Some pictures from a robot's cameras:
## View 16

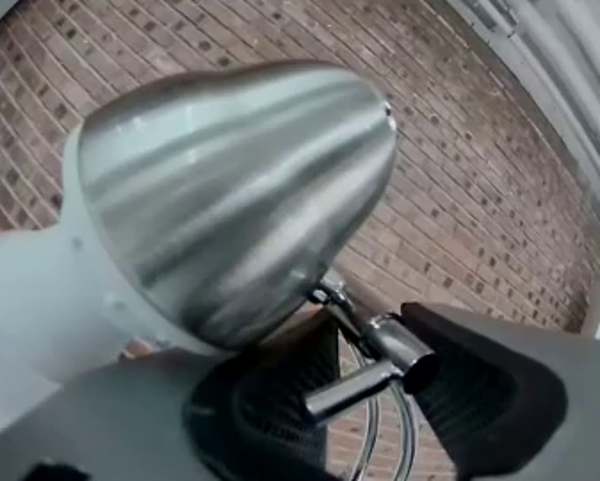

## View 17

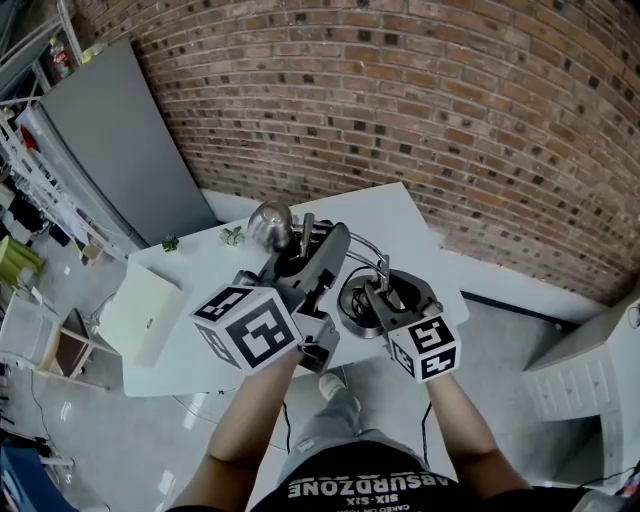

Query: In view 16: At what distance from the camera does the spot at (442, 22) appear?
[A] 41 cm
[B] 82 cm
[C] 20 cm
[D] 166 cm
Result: B
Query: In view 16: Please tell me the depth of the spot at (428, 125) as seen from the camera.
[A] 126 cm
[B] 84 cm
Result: B
